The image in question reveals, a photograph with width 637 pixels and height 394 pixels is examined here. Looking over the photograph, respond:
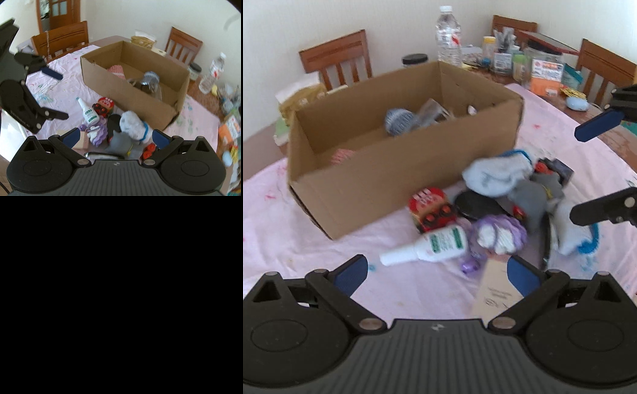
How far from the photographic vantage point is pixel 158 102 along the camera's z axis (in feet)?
0.678

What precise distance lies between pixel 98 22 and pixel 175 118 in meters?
1.930

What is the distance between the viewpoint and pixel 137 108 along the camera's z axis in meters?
0.258

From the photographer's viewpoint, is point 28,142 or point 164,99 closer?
point 28,142

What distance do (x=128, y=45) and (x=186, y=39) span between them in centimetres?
97.5

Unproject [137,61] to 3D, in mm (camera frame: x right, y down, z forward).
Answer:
(84, -170, 421)

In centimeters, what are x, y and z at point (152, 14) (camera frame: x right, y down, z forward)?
(42.9, -104.8, 97.1)

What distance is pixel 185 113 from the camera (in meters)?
0.326

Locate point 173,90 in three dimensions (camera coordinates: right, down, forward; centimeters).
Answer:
(21.7, -4.9, 39.0)

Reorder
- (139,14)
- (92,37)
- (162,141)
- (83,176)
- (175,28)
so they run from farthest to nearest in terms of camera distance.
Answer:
(92,37) > (139,14) > (175,28) > (162,141) > (83,176)

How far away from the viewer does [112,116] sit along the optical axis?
286 millimetres

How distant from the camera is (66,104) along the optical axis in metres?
0.309

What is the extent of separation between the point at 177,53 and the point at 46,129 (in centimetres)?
136.3

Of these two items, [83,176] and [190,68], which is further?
[190,68]

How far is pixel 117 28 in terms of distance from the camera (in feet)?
4.548

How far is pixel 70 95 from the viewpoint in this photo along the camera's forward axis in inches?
13.05

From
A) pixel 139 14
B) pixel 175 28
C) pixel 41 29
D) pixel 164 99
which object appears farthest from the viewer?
pixel 41 29

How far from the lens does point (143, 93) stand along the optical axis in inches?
8.52

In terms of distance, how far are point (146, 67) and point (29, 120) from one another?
1.356 feet

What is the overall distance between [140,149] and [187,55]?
1.234 m

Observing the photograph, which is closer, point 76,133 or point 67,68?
point 76,133

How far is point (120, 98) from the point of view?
28.0 cm

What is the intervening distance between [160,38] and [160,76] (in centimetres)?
106.2
